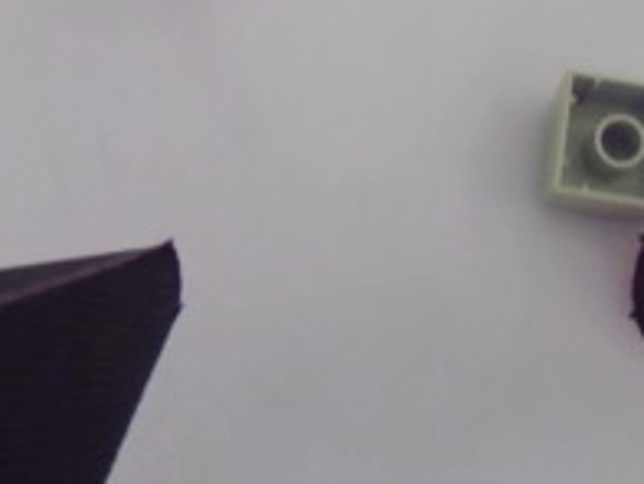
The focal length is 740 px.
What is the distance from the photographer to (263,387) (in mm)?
194

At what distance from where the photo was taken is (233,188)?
7.91 inches

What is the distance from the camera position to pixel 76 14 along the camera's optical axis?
0.701 feet

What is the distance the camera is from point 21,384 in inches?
2.84

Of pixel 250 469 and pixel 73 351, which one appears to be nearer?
pixel 73 351

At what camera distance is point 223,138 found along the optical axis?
0.203m

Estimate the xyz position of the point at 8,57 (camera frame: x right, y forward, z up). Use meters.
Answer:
(-0.101, 0.216, 0.054)

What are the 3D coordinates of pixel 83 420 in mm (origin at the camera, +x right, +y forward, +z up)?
(-29, 86, -23)

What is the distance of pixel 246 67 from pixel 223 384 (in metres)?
0.088

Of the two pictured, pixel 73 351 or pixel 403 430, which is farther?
pixel 403 430

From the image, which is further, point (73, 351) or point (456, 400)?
point (456, 400)

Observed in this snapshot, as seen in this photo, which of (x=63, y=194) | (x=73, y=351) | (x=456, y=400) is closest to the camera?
(x=73, y=351)

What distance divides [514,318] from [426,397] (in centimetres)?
3.0

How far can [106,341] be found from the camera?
9.0cm

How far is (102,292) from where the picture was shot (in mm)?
88

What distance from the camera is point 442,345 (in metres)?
0.189

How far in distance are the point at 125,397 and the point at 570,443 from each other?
12.7cm

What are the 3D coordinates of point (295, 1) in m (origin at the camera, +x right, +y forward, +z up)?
(-0.008, 0.204, 0.068)

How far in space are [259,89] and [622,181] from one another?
0.330 ft

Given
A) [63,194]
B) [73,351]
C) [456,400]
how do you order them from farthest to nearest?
[63,194] → [456,400] → [73,351]

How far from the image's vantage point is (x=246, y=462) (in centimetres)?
19.3

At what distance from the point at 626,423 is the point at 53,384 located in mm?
151

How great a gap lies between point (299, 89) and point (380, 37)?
27 mm
